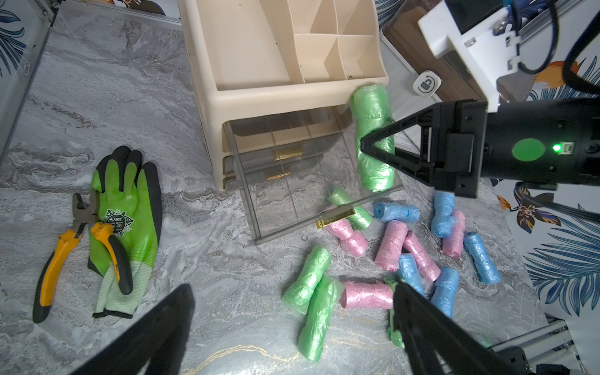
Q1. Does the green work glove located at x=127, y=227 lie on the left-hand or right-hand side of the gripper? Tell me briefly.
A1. Hmm, left.

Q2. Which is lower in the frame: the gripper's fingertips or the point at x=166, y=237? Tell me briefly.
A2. The gripper's fingertips are lower in the frame.

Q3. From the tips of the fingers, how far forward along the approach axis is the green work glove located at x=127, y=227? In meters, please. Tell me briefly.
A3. About 0.196 meters along the axis.

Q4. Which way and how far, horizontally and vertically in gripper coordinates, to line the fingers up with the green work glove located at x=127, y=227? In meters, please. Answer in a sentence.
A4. The gripper should go 0.262 meters to the left and 0.125 meters down.

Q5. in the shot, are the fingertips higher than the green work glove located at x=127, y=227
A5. No.

